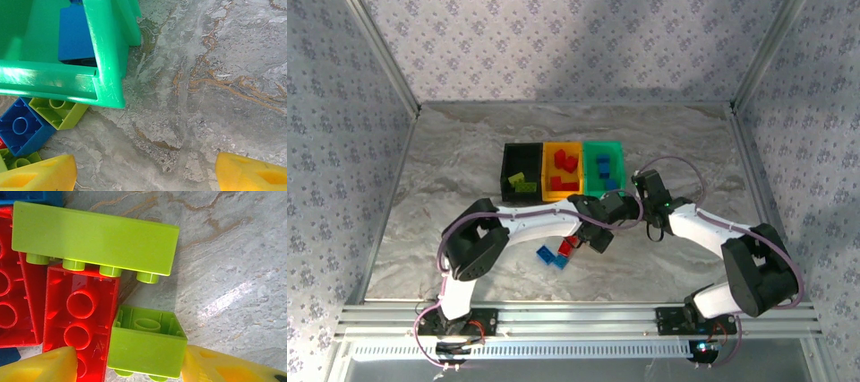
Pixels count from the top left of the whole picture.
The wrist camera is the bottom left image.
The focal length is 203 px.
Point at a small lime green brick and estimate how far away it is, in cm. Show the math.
Position in the image: (147, 345)
Edges: (111, 336), (184, 350)
Apparent span = √((184 - 111)² + (350 - 336)²) = 74 px
Real span ≈ 3.1 cm
Depth = focal length × real span / apparent span = 203 × 3.1 / 74 = 8.5 cm
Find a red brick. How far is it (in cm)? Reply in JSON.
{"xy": [78, 321], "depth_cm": 9.6}
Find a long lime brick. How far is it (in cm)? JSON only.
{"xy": [93, 239], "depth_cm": 7.7}
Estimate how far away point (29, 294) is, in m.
0.091
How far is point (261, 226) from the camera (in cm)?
10.1
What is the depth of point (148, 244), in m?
0.076
